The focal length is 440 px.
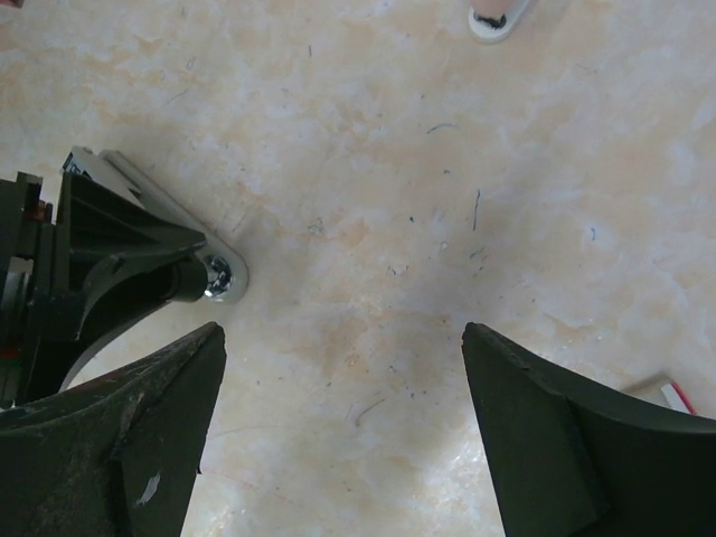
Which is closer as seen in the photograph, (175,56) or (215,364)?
(215,364)

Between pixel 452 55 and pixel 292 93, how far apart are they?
0.106 meters

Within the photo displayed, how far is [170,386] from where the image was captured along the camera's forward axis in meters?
0.103

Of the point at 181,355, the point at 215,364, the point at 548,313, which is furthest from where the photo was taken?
the point at 548,313

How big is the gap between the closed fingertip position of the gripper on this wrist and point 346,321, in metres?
0.134

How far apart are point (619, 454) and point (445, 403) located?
208 mm

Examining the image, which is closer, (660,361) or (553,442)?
(553,442)

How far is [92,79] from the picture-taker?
33.5 cm

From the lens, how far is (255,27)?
300 mm

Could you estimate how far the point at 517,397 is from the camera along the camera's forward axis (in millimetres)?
103

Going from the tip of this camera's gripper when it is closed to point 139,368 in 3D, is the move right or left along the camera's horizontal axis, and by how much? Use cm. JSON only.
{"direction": "left", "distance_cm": 4.6}

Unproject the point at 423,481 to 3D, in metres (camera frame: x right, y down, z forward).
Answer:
(0.040, 0.129, 0.269)

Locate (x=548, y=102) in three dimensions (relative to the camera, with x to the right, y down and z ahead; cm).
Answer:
(11.1, -9.9, 25.2)

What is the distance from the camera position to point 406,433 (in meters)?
0.272

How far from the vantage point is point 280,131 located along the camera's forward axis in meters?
0.295

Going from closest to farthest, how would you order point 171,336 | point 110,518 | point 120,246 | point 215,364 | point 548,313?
point 110,518, point 215,364, point 120,246, point 548,313, point 171,336

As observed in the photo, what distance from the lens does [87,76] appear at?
0.336 meters

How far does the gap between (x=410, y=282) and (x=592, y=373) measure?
0.115m

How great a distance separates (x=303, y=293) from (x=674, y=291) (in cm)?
21.4

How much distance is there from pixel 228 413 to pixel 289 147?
0.614ft

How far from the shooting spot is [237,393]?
302 mm

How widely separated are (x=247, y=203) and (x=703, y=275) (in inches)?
10.78

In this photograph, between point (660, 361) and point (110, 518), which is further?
point (660, 361)

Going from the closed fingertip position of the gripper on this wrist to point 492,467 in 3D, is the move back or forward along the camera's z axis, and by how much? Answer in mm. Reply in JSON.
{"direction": "back", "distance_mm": 28}

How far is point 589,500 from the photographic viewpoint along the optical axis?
73mm

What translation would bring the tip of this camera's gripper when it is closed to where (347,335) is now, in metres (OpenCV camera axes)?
(-0.003, 0.020, 0.133)

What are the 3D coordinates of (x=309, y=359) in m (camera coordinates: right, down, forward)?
(-0.032, 0.057, 0.288)
